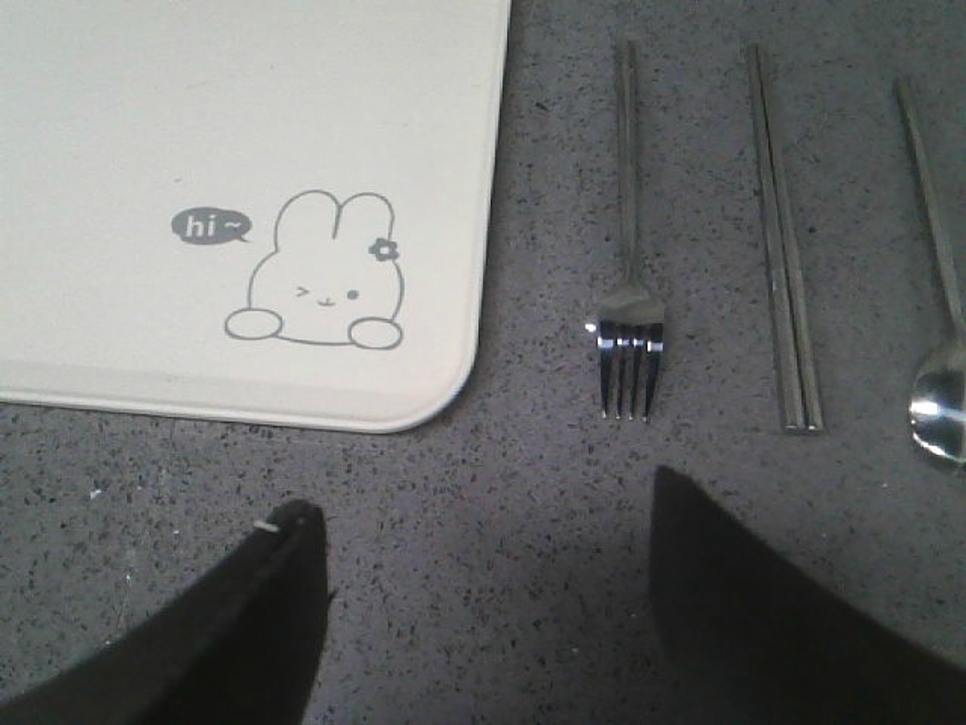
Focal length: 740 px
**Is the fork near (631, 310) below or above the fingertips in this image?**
The fork near (631, 310) appears above the fingertips in the image.

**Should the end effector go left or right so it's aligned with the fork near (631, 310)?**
It's right for the fork near (631, 310).

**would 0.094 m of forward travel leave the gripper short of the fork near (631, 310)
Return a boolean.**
true

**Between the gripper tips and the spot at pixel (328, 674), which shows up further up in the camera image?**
The gripper tips are further up in the camera image.

